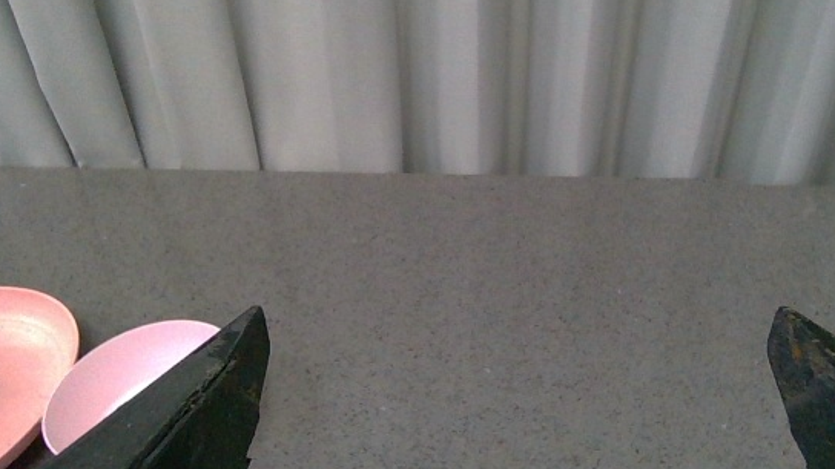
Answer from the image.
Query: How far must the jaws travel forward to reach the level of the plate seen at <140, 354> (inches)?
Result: 9.7 in from the fingertips.
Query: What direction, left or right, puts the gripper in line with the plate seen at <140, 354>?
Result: left
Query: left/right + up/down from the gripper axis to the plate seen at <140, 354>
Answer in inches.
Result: Move 9.5 in to the left and 10.3 in down.
